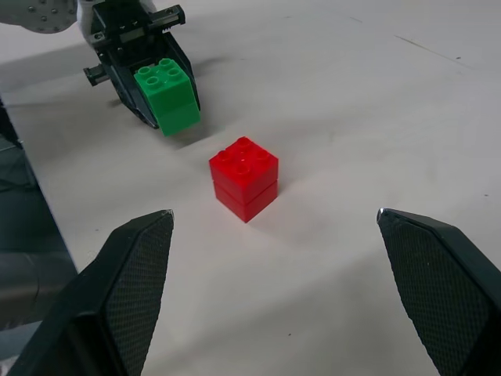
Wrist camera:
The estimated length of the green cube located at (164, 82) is 4.6 cm.
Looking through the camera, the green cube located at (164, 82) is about 20.4 cm away.
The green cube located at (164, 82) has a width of 3.0 cm.
